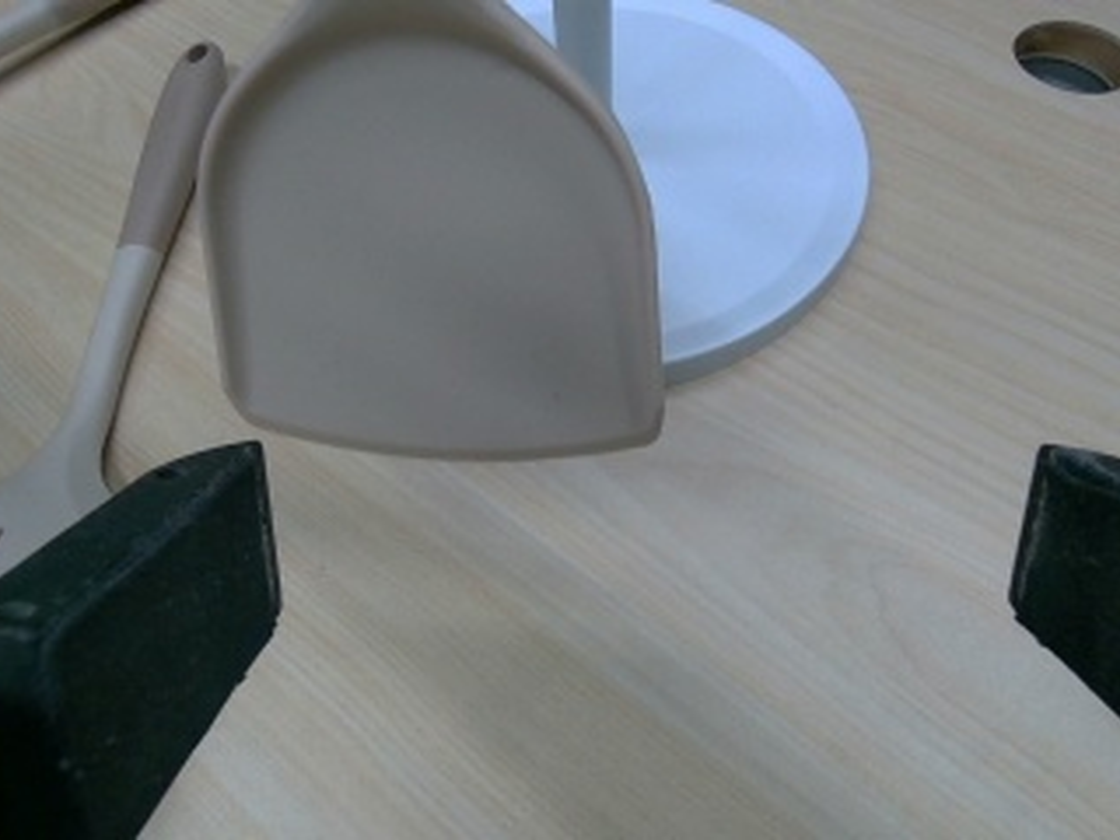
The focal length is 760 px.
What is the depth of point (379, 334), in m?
0.157
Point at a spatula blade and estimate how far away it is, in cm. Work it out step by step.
Pixel: (435, 264)
Edges: (208, 231), (652, 231)
Span in the image = 652 − 208 = 444 px
True span ≈ 8.7 cm
Depth = focal length × true span ÷ span in the image = 760 × 8.7 ÷ 444 = 14.9 cm
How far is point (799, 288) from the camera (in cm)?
24.8
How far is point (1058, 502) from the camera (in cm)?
8.6
